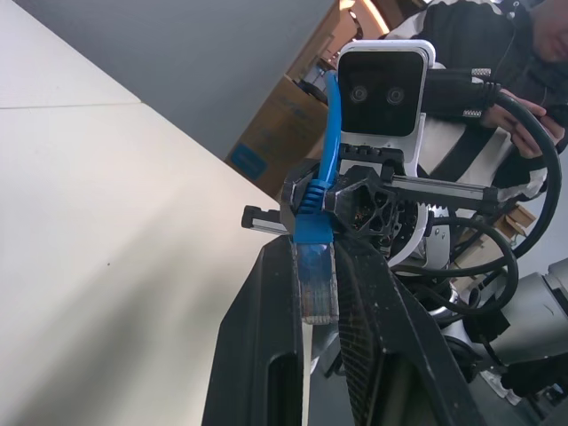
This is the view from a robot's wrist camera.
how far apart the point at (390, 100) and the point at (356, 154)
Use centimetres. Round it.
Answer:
about 3 centimetres
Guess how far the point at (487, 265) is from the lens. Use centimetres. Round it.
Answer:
about 23 centimetres
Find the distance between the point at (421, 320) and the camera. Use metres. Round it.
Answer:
about 0.06 metres
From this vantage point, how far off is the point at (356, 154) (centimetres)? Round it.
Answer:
about 16 centimetres
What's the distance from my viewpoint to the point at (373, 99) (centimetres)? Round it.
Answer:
about 17 centimetres
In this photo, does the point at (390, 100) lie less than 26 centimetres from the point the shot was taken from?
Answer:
yes
